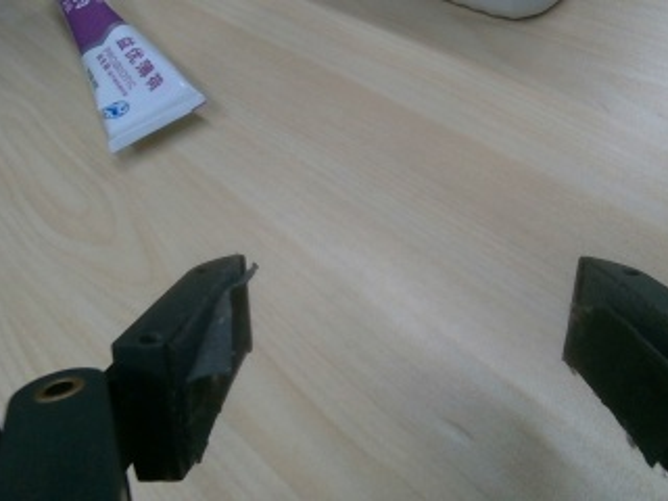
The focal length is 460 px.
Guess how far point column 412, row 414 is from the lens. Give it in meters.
Estimated at 0.13 m.
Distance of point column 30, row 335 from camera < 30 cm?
yes
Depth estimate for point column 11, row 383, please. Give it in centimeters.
About 17 cm from the camera.
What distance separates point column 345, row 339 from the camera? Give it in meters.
Point column 345, row 339 sits about 0.15 m away.
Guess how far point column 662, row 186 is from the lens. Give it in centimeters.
16 cm.
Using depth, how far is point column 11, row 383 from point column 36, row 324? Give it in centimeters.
2 cm
